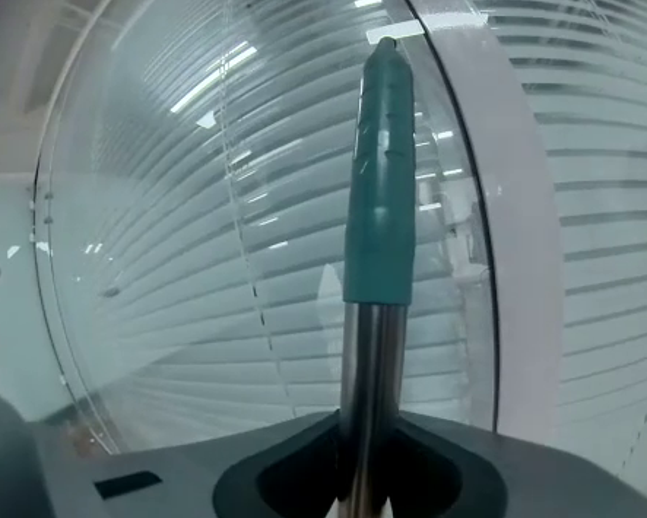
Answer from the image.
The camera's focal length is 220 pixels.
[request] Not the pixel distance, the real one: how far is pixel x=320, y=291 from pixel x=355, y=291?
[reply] 3.2 inches
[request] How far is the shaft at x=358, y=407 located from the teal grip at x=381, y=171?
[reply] 3.5 inches
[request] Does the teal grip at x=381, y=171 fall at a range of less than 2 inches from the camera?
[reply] no
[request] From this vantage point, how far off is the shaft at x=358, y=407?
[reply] 2.7 inches
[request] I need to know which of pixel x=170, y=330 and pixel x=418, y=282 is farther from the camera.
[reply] pixel x=170, y=330
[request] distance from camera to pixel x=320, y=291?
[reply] 6.1 inches
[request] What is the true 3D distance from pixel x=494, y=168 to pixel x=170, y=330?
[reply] 13.0 inches
